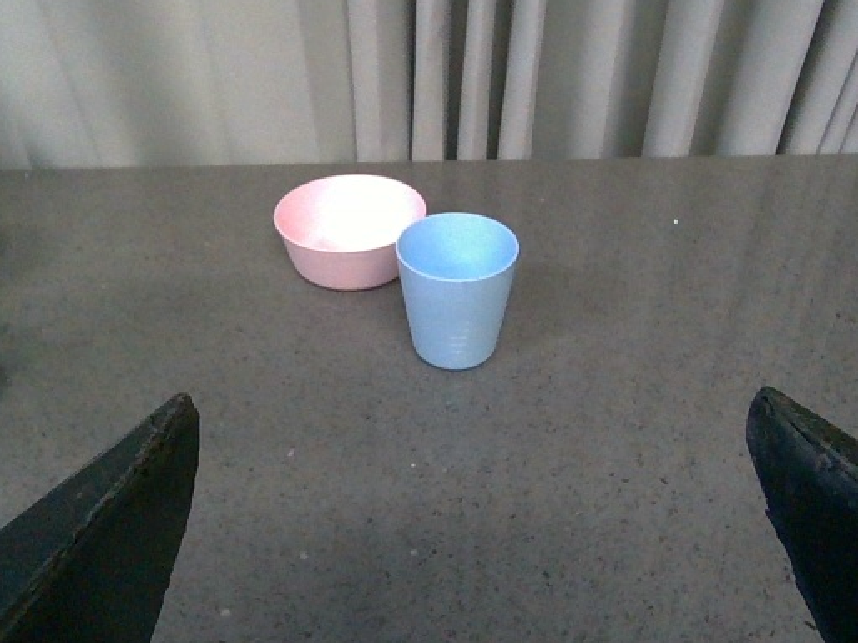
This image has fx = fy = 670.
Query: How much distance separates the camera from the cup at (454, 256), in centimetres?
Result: 45.5
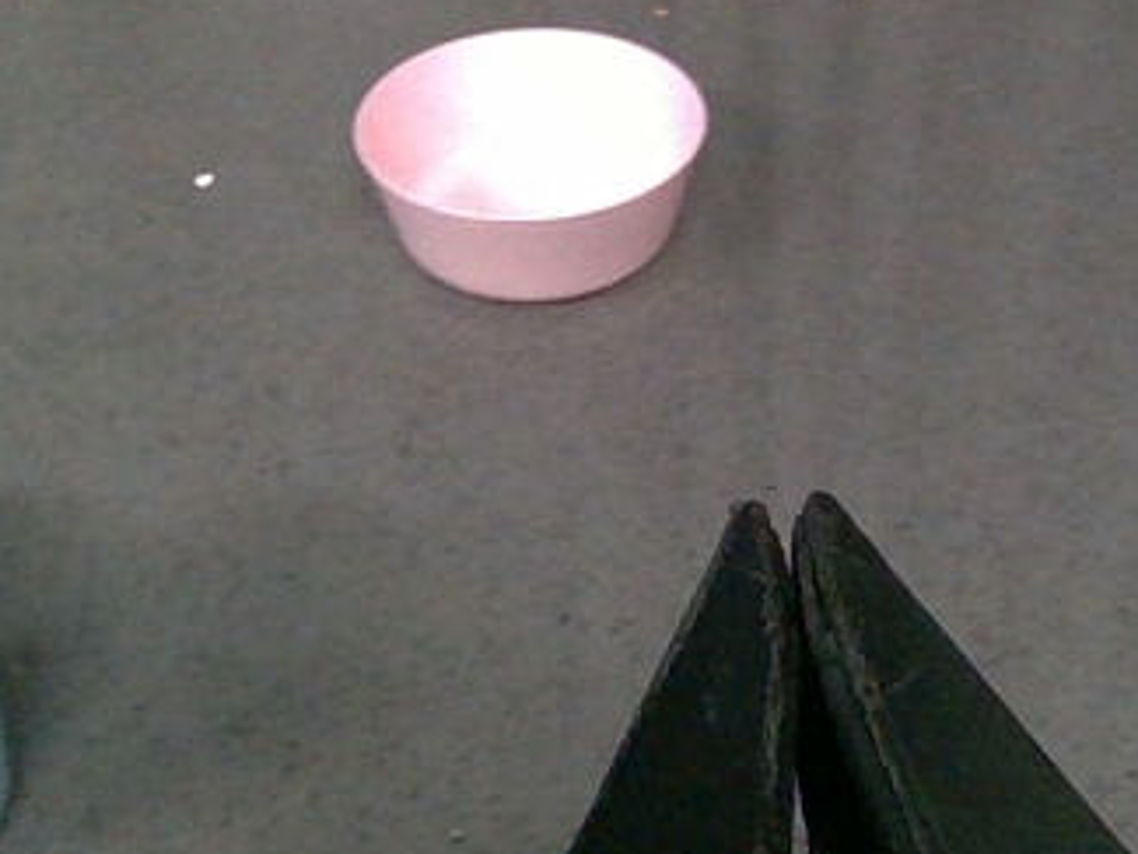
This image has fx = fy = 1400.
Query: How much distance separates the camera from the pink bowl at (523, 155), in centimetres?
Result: 52.9
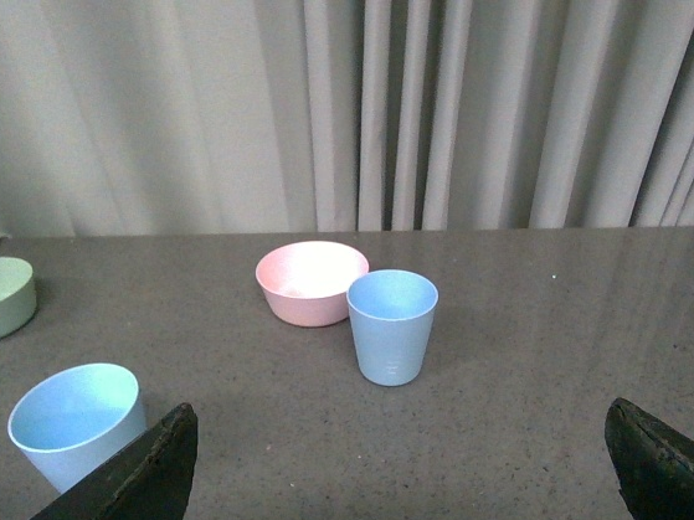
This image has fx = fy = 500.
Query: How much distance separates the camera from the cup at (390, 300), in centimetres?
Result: 45.5
